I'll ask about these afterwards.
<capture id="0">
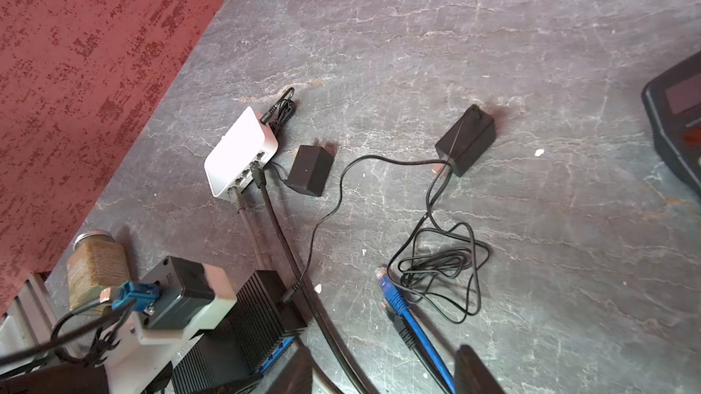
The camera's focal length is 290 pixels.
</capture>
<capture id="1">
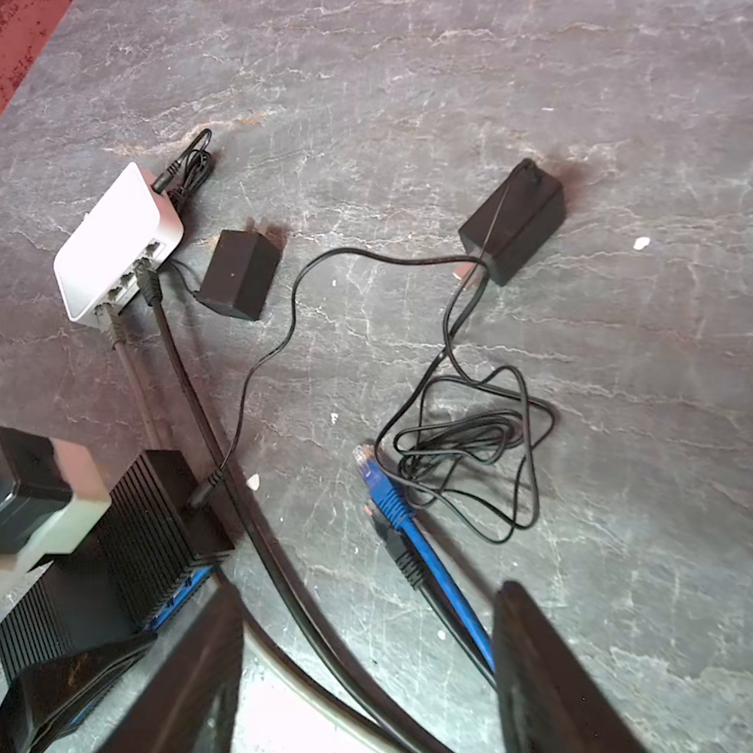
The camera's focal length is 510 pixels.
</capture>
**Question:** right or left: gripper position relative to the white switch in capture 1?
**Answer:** Right

